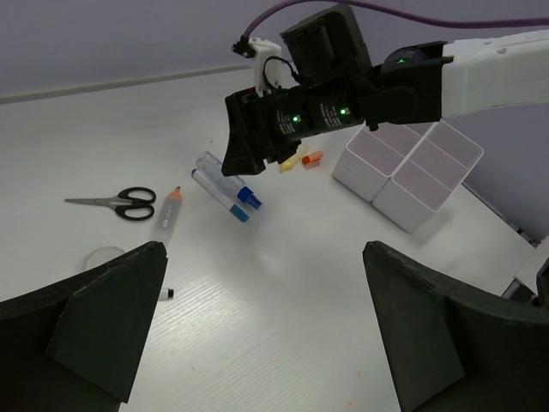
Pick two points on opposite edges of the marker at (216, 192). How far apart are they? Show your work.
Real size ≈ 12.0 cm
Edge pixels: (192, 170), (246, 220)
Size in the image = √((246 - 192)² + (220 - 170)²) = 74 px
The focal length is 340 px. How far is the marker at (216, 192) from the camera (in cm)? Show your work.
Distance from the camera = focal length × real size / size in the image = 340 × 12.0 / 74 = 55.1 cm
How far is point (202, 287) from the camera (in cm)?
42.7
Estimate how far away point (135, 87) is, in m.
0.629
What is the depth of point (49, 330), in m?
0.076
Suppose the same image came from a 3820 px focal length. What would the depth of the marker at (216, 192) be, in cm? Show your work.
Distance from the camera = focal length × real size / size in the image = 3820 × 12.0 / 74 = 619.5 cm
